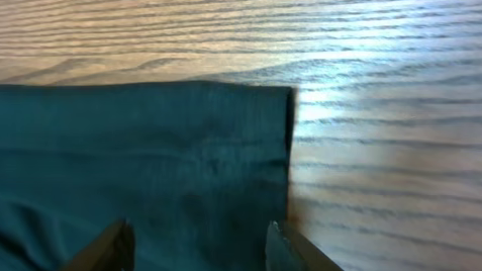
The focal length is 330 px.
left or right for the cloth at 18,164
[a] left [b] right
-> a
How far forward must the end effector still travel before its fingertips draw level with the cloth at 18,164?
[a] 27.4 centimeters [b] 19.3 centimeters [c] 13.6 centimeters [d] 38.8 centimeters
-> c
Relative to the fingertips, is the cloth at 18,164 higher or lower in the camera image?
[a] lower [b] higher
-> b
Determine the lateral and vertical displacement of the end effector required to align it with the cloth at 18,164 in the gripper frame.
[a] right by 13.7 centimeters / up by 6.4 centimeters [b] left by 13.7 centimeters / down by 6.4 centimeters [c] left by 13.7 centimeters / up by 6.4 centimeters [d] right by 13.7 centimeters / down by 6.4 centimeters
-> b
